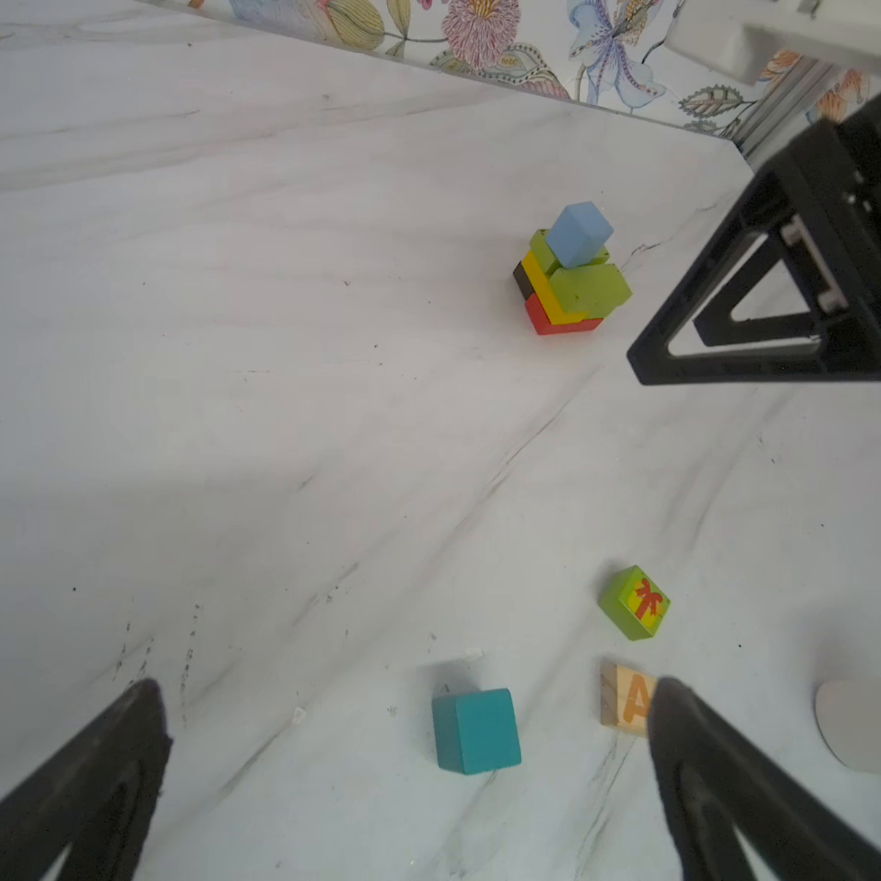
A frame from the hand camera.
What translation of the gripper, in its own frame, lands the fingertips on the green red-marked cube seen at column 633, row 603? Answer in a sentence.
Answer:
The fingertips will meet the green red-marked cube seen at column 633, row 603 after a gripper-frame move of 13.6 centimetres right, 13.2 centimetres down and 15.7 centimetres forward.
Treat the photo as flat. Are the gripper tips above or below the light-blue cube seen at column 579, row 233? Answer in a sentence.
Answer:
The gripper tips appear below the light-blue cube seen at column 579, row 233 in the photo.
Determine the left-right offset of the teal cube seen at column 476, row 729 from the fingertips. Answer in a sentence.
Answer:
The left/right gap between the gripper fingers and the teal cube seen at column 476, row 729 measures 3.3 centimetres right.
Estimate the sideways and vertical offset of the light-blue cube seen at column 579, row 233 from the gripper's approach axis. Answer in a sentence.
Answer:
To line the gripper up with the light-blue cube seen at column 579, row 233 in its own frame, it should move 12.6 centimetres right and 4.5 centimetres up.
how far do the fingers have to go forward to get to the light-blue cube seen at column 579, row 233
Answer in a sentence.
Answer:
The light-blue cube seen at column 579, row 233 lies ahead of the gripper tips, along the gripper axis, by 31.1 centimetres.
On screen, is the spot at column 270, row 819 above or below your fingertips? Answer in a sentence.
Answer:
In the picture, the spot at column 270, row 819 is below the fingertips.
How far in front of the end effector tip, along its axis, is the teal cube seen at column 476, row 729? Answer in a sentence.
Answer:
Ignoring sideways offset, the teal cube seen at column 476, row 729 is ahead of the fingertips along the tool axis by 8.3 centimetres.
